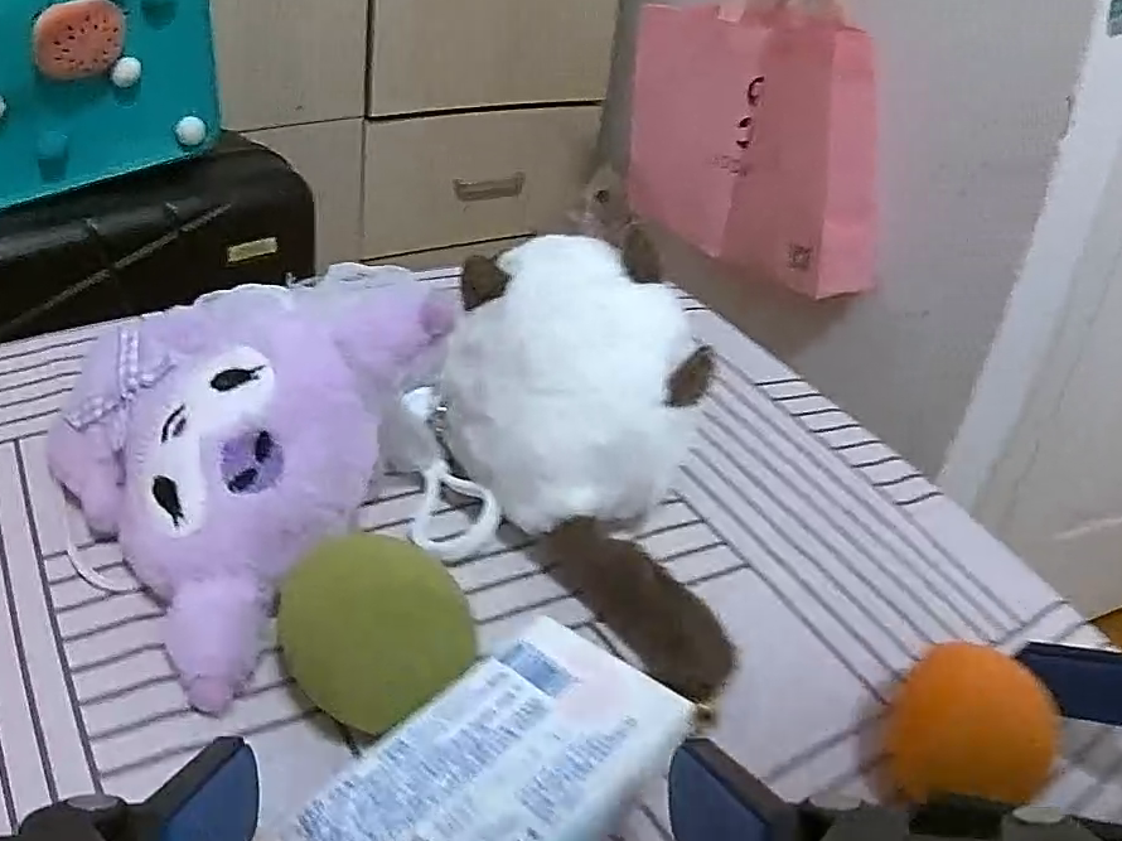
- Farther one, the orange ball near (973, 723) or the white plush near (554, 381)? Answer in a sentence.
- Of the orange ball near (973, 723) and the white plush near (554, 381), the one farther from the camera is the white plush.
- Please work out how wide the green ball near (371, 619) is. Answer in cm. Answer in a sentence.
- The span of the green ball near (371, 619) from edge to edge is 3.9 cm.
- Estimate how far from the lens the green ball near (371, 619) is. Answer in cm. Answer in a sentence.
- In this image, the depth of the green ball near (371, 619) is roughly 19.1 cm.
